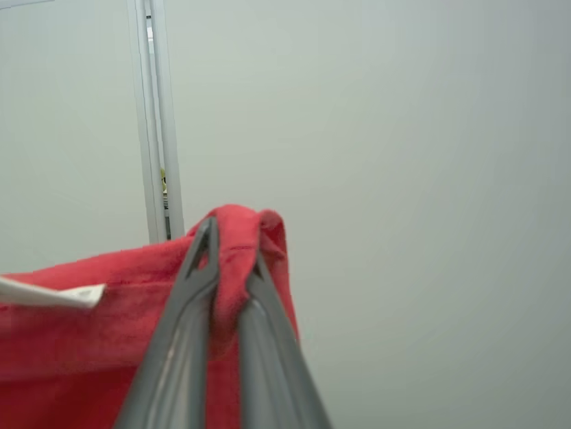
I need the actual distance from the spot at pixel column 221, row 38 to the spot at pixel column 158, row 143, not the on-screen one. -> 26.1 centimeters
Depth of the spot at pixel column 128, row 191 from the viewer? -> 69.3 centimeters
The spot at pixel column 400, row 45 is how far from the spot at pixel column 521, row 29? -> 23.6 centimeters
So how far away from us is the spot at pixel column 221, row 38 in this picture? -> 69.5 centimeters
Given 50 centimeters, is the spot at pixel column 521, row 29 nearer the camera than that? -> No
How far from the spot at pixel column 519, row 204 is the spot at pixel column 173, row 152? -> 70.9 centimeters
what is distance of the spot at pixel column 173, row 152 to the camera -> 69.9 centimeters
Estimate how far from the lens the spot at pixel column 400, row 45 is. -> 71.5 centimeters
